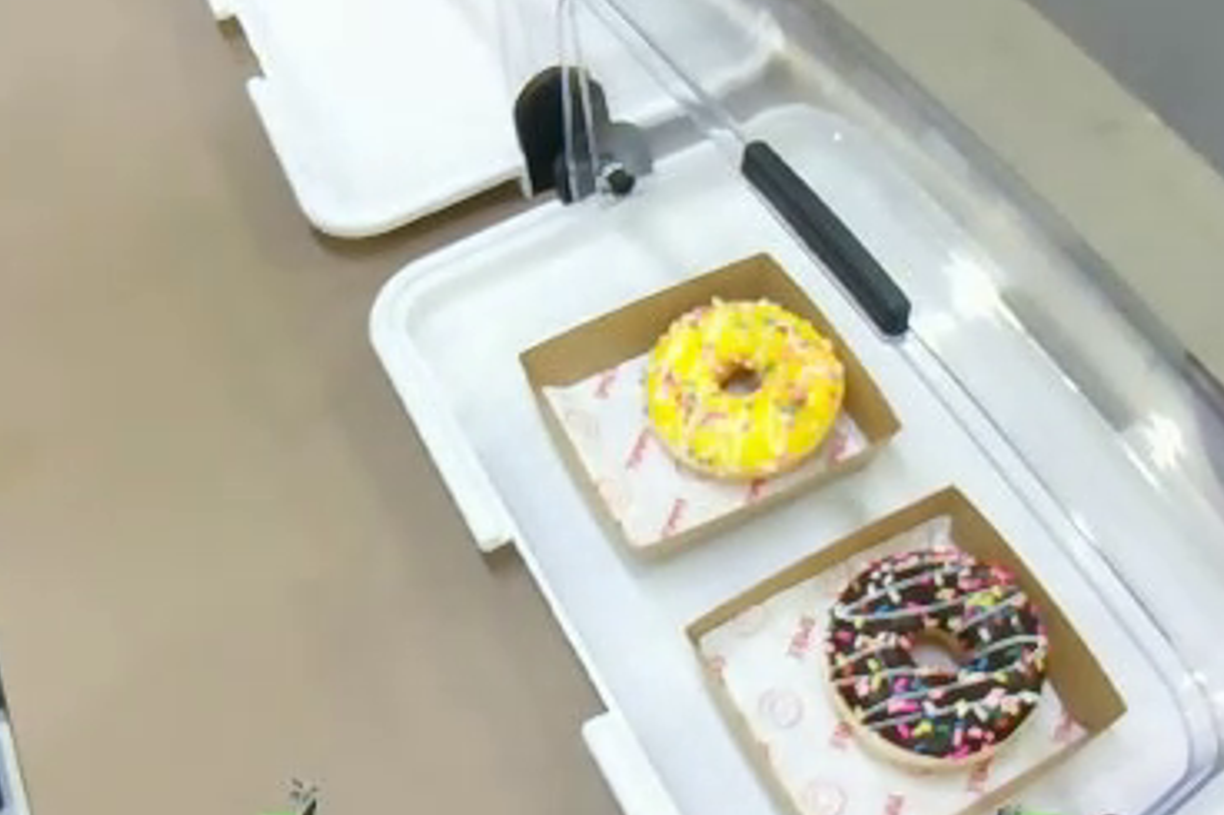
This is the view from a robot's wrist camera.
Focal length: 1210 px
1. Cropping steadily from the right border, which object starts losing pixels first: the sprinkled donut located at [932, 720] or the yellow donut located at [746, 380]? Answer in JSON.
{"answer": "the sprinkled donut"}
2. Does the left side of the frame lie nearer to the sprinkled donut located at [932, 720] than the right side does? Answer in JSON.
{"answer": "no"}
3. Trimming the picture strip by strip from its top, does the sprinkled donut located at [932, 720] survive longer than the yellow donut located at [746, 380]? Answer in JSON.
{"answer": "yes"}
